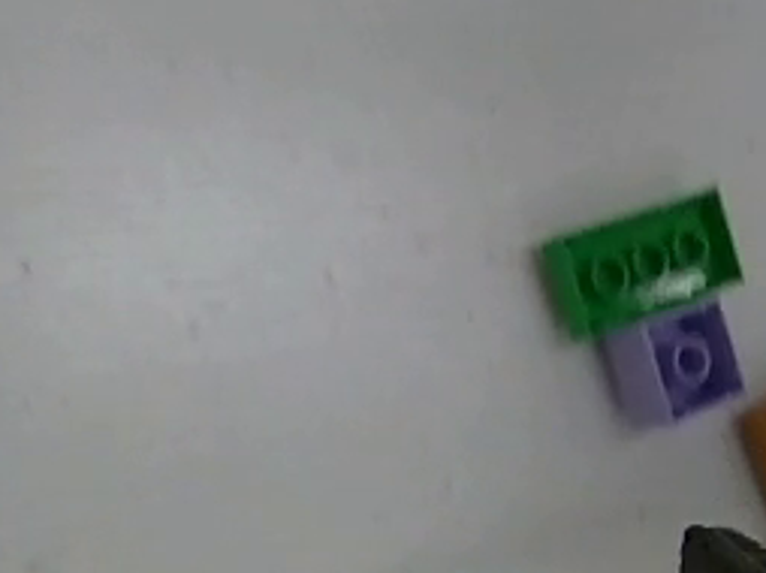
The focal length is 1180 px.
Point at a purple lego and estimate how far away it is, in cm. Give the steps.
Pixel: (671, 363)
Endpoints: (616, 383), (732, 350)
Span in the image = sqrt((732 - 616)^2 + (383 - 350)^2) = 121 px
Physical span: about 3.7 cm
Depth = focal length * physical span / span in the image = 1180 * 3.7 / 121 = 36.1 cm
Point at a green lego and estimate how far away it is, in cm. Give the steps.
Pixel: (631, 269)
Endpoints: (627, 219), (657, 310)
Span in the image = sqrt((657 - 627)^2 + (310 - 219)^2) = 96 px
Physical span: about 2.9 cm
Depth = focal length * physical span / span in the image = 1180 * 2.9 / 96 = 35.6 cm
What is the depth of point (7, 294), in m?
0.291
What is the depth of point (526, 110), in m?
0.356
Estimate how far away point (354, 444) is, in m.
0.327
